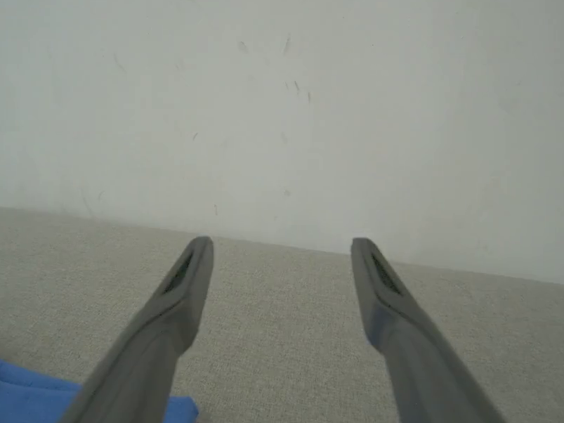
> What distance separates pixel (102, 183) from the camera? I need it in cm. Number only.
63.5
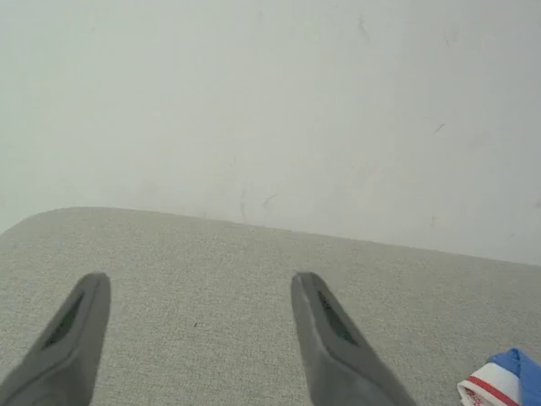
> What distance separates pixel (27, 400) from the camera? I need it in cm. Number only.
6.3
